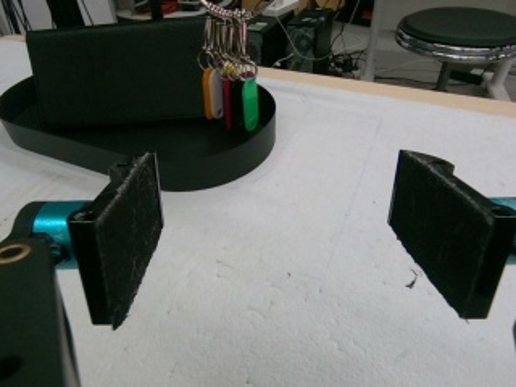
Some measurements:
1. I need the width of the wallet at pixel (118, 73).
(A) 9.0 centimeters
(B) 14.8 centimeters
A
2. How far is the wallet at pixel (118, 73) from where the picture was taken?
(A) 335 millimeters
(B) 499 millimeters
A
